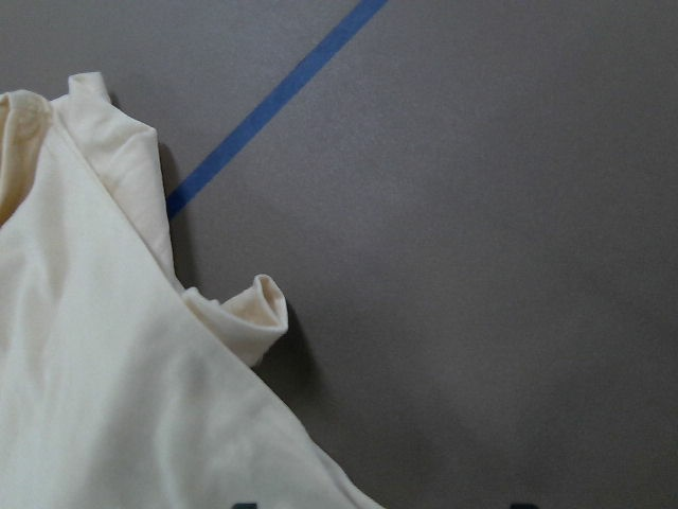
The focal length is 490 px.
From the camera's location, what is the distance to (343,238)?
19.5cm

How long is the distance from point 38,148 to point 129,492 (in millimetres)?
154

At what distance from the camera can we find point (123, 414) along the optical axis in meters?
0.18

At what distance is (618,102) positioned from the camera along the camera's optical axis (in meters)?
0.18

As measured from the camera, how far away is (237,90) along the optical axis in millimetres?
226

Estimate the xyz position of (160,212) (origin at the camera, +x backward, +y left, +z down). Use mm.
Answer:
(-201, 74, -17)

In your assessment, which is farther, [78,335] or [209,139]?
[209,139]

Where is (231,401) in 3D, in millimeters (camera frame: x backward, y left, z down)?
(-175, 39, 53)

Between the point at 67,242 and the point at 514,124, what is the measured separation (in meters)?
0.18

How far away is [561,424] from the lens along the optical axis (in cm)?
15.9

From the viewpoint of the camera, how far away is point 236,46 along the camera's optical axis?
0.23m

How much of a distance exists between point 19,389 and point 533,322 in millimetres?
199

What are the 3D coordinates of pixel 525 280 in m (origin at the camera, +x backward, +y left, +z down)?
(-0.173, -0.065, 0.010)

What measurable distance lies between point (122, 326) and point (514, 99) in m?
0.17

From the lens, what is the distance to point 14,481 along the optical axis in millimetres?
187

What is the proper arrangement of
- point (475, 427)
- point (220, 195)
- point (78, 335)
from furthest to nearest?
1. point (220, 195)
2. point (78, 335)
3. point (475, 427)

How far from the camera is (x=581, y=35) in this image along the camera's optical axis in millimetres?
189

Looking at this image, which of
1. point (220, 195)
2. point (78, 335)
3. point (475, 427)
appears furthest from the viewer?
point (220, 195)

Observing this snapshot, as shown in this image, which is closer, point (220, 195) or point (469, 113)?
point (469, 113)

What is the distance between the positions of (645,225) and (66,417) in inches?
8.63

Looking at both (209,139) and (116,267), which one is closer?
(116,267)

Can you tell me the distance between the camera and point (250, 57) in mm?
228
